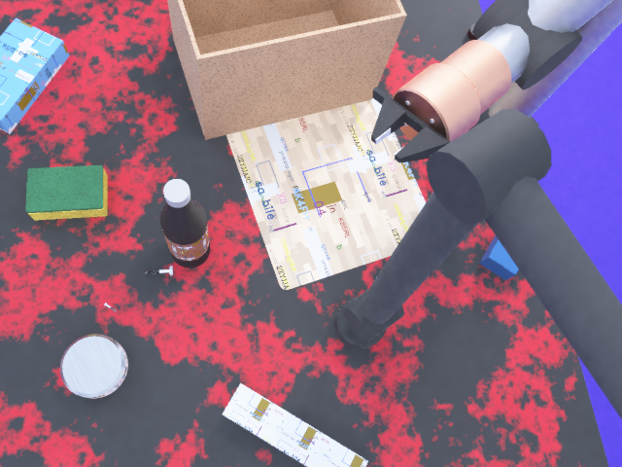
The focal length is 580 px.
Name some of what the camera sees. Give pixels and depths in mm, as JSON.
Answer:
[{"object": "box", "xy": [288, 432], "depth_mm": 795}, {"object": "sponge", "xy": [67, 192], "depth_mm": 867}, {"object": "bottle", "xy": [185, 226], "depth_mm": 741}]

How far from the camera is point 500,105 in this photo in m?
0.837

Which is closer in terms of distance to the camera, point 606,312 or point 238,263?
point 606,312

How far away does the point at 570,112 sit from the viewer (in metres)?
2.023

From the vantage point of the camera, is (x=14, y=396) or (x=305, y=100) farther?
(x=305, y=100)

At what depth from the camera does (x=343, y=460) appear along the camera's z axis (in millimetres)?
792

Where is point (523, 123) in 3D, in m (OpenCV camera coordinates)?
(0.142, -0.074, 0.390)

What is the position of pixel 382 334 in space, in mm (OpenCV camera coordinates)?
(105, 148, 860)

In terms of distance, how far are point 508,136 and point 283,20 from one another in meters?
0.764

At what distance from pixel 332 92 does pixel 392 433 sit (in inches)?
21.18

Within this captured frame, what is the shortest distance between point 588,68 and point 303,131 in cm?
155.1

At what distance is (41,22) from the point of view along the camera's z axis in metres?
0.996

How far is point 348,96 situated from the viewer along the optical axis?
989 millimetres

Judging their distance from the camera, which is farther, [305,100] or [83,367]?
[305,100]

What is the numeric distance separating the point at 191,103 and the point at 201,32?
0.134 meters

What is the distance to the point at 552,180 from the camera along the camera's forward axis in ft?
6.318

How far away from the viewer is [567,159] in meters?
1.959

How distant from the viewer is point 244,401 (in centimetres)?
80.1
